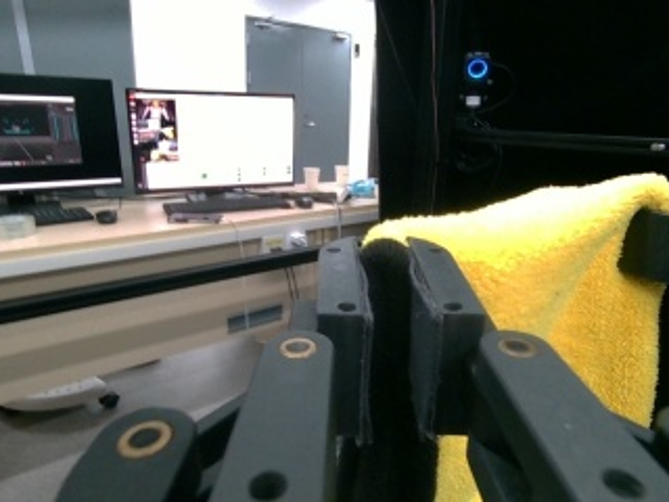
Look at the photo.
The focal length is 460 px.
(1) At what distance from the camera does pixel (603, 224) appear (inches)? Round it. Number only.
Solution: 6
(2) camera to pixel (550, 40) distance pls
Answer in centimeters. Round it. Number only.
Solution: 120
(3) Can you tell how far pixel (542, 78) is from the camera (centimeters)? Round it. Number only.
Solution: 123
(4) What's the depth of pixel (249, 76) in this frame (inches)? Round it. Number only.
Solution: 178
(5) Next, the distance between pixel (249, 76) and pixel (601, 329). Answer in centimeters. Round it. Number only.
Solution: 479
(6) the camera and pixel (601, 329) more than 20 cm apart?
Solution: No.
